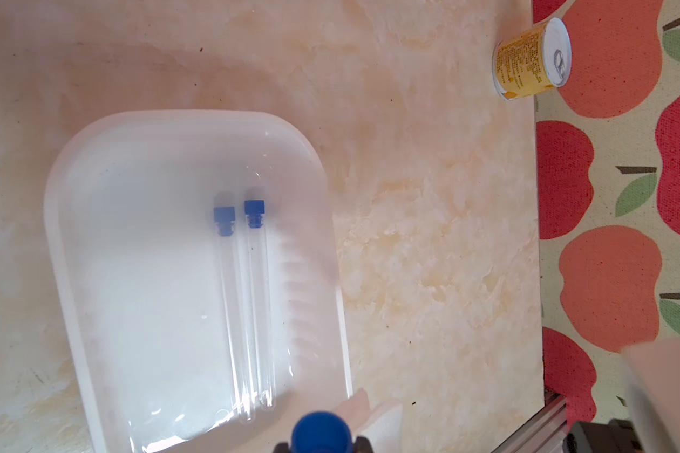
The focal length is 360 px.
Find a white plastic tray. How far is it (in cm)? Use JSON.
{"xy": [53, 227], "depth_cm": 16.6}
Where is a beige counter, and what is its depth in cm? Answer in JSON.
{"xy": [415, 214], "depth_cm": 40.4}
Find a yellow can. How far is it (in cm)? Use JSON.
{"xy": [530, 58], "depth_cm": 44.0}
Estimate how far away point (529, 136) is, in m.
0.538
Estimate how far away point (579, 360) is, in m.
0.618
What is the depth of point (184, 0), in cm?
25.7
